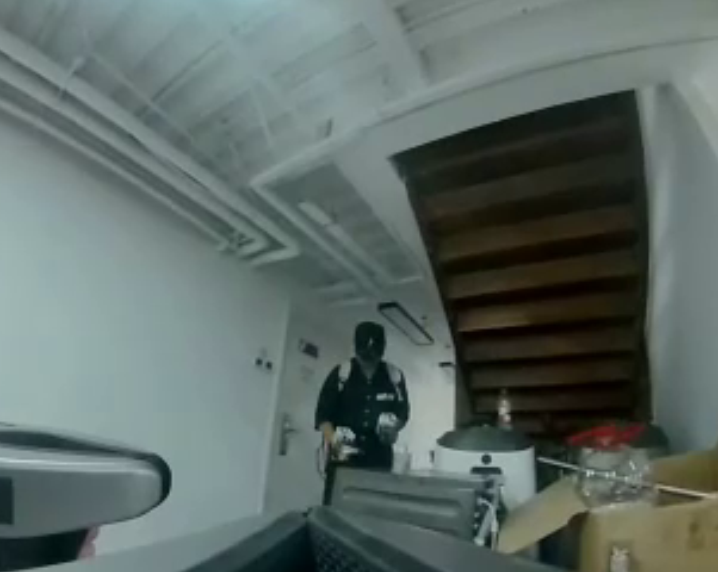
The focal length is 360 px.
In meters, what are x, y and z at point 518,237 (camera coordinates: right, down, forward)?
(0.927, -0.294, 2.068)

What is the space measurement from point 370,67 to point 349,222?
127.4cm

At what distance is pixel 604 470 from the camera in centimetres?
85.1

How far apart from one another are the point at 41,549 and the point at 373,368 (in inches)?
78.24

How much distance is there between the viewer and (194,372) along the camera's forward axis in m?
2.134

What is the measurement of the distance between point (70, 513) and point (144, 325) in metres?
2.150

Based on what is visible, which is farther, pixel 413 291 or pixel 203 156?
pixel 413 291

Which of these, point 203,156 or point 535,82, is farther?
point 203,156

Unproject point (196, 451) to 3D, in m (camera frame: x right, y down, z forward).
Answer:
(-1.032, 1.059, 2.011)

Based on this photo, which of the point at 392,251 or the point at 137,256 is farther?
the point at 392,251

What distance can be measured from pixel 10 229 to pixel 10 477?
2063mm

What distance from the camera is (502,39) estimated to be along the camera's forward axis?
147.1 centimetres

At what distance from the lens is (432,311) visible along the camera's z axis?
13.497 ft

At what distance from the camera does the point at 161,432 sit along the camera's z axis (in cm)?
183.7

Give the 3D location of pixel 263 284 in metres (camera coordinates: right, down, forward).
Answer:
(-0.766, -0.018, 2.850)

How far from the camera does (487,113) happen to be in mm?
1607

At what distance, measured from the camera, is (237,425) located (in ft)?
7.675

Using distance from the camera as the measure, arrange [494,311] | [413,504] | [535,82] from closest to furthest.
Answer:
[413,504] < [535,82] < [494,311]

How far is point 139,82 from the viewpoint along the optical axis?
5.423ft

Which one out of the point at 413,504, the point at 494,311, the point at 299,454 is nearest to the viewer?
the point at 413,504

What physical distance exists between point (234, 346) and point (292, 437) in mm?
944

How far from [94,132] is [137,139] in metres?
0.226

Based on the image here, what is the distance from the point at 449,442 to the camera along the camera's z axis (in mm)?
1779
